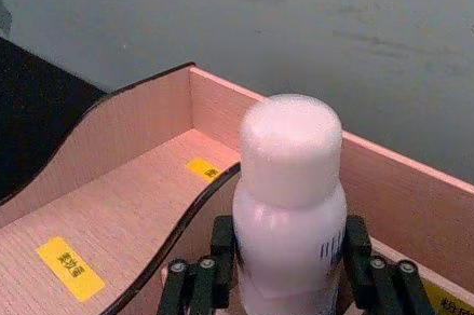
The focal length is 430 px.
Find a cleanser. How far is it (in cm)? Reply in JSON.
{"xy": [290, 206], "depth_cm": 13.5}
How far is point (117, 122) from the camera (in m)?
0.29
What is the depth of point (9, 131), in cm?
48.3
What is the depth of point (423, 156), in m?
0.32
